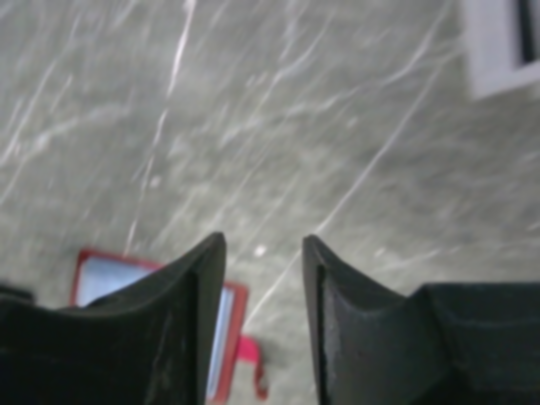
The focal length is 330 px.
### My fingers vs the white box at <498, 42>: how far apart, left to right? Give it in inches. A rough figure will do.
6 in right

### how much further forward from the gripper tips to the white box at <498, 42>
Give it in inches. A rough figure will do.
6 in

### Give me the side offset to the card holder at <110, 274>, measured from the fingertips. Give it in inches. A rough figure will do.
6 in left

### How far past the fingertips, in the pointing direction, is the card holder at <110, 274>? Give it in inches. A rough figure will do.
2 in

